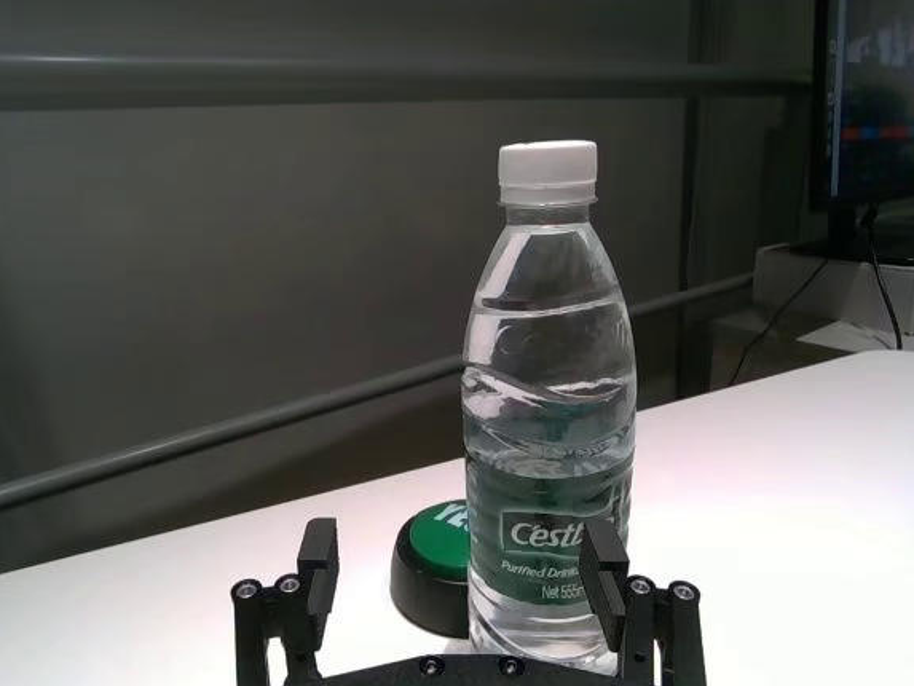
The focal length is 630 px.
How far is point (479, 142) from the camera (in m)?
0.97
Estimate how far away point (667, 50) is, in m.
1.12
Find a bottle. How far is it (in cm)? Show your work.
Pixel: (551, 383)
Endpoints: (463, 406), (634, 406)
Size in the image = 634 - 463 = 171 px
True size ~ 6.0 cm
Depth = focal length * true size / size in the image = 630 * 6.0 / 171 = 22.1 cm
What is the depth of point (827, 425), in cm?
50.5
